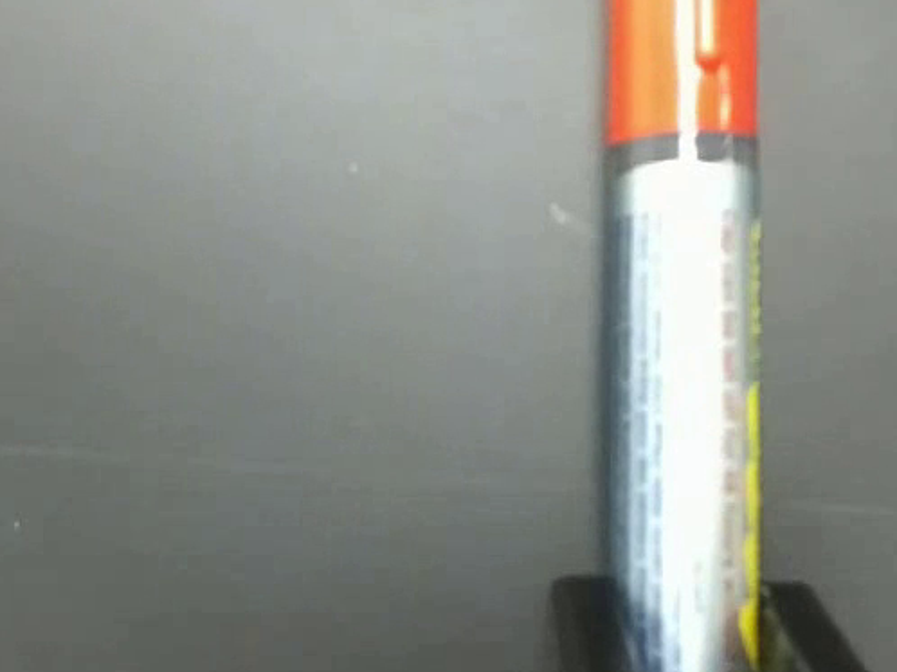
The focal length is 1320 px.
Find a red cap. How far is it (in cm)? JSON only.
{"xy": [683, 72], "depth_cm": 16.1}
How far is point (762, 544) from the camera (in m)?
0.18
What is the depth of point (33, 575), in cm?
19.4
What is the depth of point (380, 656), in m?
0.19
